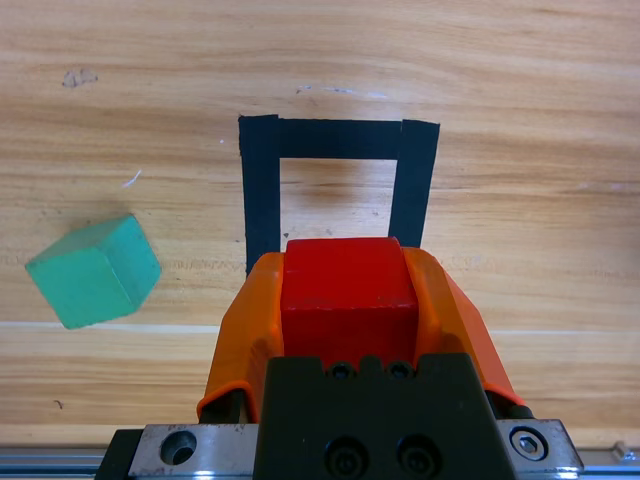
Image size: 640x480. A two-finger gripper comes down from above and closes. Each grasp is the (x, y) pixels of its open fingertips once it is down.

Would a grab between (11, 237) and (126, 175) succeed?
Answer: No

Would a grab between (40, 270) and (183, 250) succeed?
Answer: Yes

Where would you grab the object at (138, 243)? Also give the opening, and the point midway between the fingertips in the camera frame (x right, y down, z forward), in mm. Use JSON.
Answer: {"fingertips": [[50, 192], [127, 328]], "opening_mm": 89, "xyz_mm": [-127, 13, 219]}

